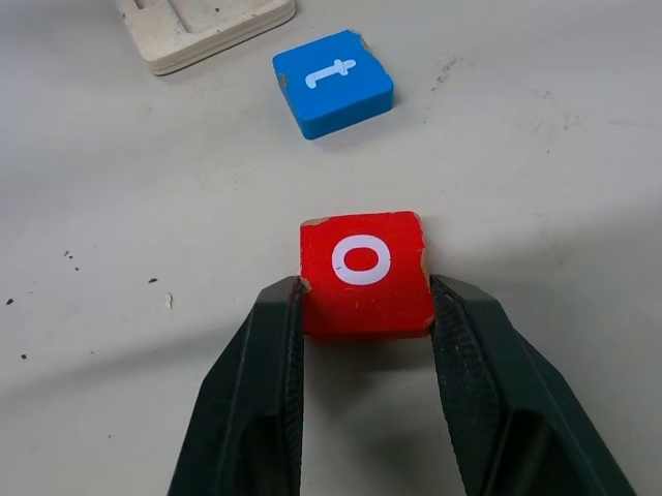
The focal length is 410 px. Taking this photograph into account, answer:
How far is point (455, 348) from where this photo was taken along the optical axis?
3.09 inches

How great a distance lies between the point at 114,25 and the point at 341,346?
0.498 feet

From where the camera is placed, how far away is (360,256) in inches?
3.83

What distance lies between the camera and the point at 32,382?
101 millimetres

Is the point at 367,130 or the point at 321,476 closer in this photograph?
the point at 321,476

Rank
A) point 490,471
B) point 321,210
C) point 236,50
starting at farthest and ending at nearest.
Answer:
1. point 236,50
2. point 321,210
3. point 490,471

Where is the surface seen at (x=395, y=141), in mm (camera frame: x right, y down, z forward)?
(20, -31, 120)

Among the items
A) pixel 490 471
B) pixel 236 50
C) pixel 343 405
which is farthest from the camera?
pixel 236 50

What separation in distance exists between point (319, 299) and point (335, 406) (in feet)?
0.080

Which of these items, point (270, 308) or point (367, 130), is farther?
point (367, 130)

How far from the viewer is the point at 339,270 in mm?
96

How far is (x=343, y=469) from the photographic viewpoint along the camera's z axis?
84 millimetres

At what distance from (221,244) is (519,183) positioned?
8.3cm

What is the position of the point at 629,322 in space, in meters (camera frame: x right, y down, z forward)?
(0.069, 0.017, 0.092)

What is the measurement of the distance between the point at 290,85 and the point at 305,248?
5.5cm

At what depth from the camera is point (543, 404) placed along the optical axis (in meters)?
0.060

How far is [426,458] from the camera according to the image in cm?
8.3

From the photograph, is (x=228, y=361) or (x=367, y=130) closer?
(x=228, y=361)

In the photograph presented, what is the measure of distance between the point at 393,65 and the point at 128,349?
11.6 centimetres

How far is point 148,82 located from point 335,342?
0.114 m

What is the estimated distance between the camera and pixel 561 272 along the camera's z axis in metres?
0.099

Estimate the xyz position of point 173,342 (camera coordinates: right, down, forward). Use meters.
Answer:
(-0.038, 0.024, 0.102)

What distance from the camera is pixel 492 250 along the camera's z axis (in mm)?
104
